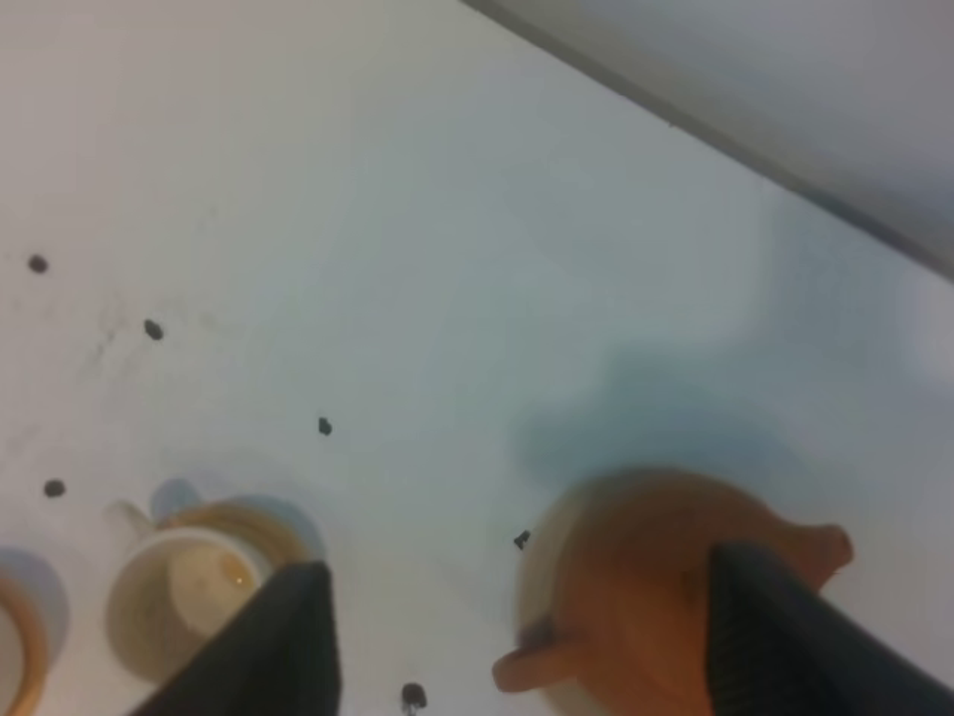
> which closer to fingertip, the brown teapot or the handle @ (130, 525)
Reply in plain English.
Among the brown teapot and the handle @ (130, 525), the end effector's fingertips are closer to the brown teapot.
